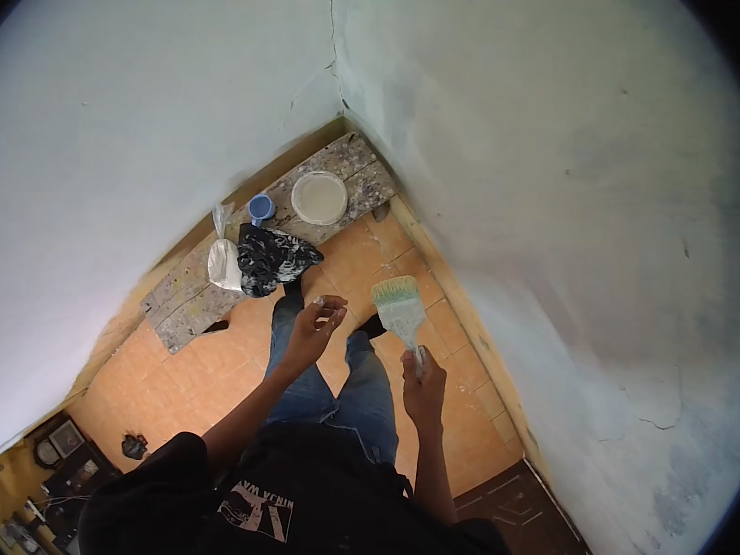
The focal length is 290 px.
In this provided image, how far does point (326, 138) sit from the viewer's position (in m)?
0.933

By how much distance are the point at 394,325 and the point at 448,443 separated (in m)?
1.496

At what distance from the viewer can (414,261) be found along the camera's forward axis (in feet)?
4.341

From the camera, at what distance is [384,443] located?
0.562m

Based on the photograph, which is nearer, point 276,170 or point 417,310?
point 417,310

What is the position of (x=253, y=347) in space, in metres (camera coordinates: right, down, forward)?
(-0.612, 0.365, 1.375)

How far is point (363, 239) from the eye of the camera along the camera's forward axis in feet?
4.414

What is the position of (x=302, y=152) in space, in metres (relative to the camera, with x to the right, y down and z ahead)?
(-0.230, -0.441, 0.912)

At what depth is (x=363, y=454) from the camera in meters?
0.484

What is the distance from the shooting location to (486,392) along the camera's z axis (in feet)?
4.766

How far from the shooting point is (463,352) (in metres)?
1.414

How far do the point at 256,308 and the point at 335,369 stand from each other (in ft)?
1.725

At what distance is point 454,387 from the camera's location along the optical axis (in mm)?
1449

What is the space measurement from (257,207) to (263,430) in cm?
61.3

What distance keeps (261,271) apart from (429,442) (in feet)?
2.244

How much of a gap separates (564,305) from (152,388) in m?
2.125

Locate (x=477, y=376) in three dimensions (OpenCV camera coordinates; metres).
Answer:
(0.599, 0.538, 1.428)

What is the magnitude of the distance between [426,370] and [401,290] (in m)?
0.128

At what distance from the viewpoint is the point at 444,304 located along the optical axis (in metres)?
1.393
